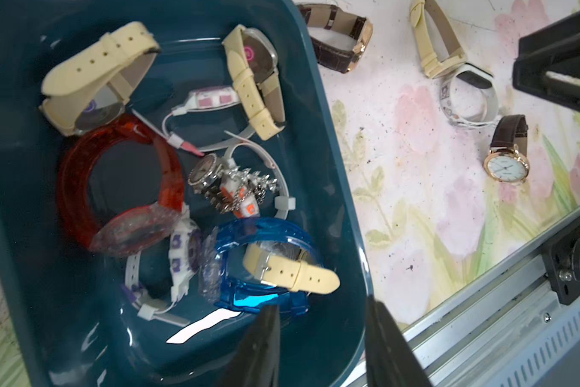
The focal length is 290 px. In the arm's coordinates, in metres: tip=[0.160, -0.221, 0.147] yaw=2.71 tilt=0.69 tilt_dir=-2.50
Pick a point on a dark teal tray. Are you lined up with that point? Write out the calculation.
Dark teal tray: at (43, 8)
Going straight down, the gripper lands at: (275, 268)
Offset right in the image: about -0.117 m
Offset up in the image: about 0.125 m
Image right, in the arm's axes = (cos(yaw), sin(yaw)) = (cos(2.71), sin(2.71)) = (-0.908, 0.418)
Image up, in the arm's axes = (-sin(yaw), cos(yaw)) = (-0.418, -0.908)
Move = offset right * image right + offset up * image up = -0.117 * (-0.908, 0.418) + 0.125 * (-0.418, -0.908) = (0.054, -0.162) m
Goal = tip + move = (0.160, -0.221) + (0.054, -0.162) = (0.214, -0.383) m
Distance to move = sqrt(0.054^2 + (-0.162)^2) = 0.171 m
Lined up (within 0.02 m)? 0.171 >= 0.02, so no
